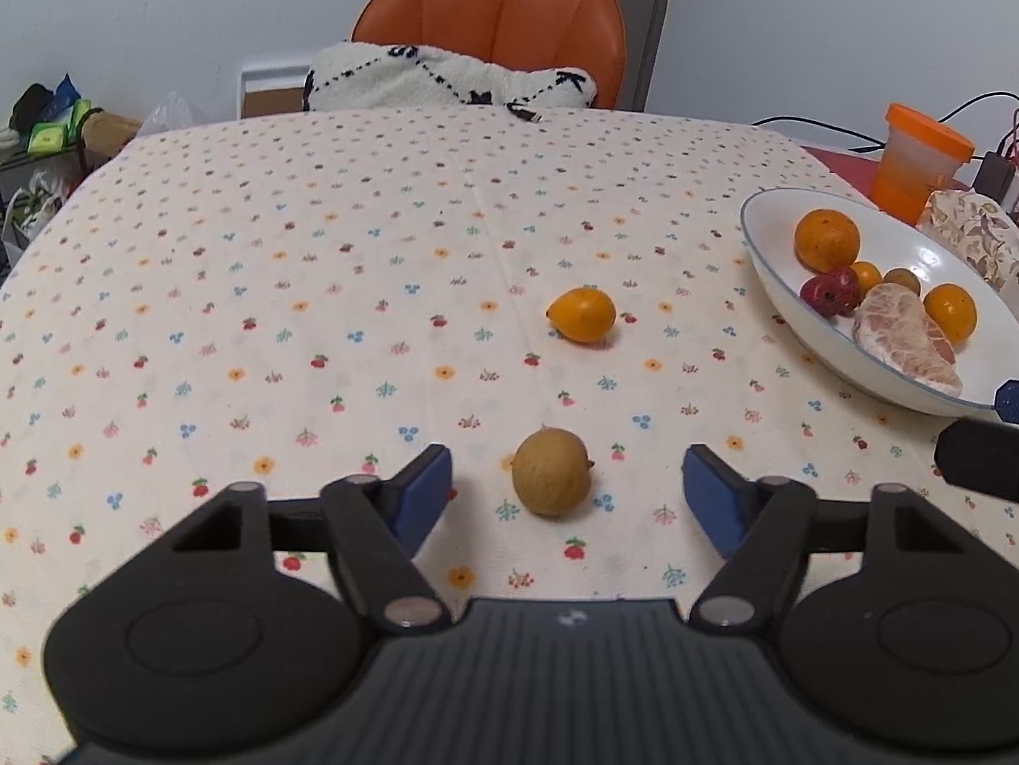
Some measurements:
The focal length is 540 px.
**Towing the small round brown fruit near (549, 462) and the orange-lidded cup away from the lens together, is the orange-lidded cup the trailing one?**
no

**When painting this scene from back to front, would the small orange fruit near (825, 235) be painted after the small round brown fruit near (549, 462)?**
no

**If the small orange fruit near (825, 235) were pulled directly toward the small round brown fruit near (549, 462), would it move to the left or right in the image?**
left

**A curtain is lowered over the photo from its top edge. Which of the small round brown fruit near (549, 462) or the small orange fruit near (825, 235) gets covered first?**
the small orange fruit

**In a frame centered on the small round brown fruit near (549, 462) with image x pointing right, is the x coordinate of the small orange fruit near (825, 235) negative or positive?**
positive

